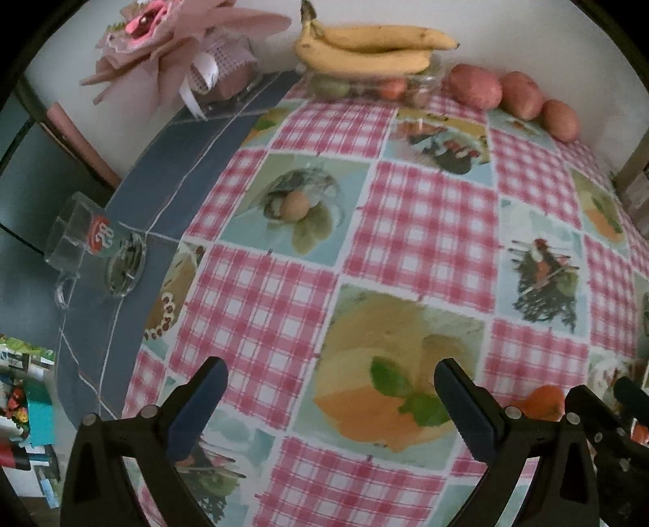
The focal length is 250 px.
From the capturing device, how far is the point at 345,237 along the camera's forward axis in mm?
197

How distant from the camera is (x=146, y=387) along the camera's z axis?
0.178 metres

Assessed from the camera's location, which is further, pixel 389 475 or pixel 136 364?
pixel 136 364

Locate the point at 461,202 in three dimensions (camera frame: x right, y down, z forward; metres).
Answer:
(0.119, -0.074, 0.192)

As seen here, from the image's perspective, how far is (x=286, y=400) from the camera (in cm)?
16.2

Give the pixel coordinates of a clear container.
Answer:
(421,83)

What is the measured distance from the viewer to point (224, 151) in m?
0.266

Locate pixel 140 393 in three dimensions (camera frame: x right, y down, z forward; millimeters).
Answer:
(-186, 107, 178)

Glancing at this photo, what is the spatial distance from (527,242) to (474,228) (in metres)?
0.058

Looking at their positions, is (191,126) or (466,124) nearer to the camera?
(466,124)

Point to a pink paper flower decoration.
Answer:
(179,52)

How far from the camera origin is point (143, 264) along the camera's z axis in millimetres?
226

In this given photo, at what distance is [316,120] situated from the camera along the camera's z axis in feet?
0.834

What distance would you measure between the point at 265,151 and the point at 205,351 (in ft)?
0.720

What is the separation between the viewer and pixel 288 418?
158mm

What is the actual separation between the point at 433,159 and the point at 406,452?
257 mm

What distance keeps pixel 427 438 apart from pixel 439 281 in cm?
11.5

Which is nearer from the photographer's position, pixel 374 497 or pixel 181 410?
pixel 181 410

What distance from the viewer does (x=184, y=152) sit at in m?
0.288

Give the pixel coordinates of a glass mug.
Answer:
[81,243]
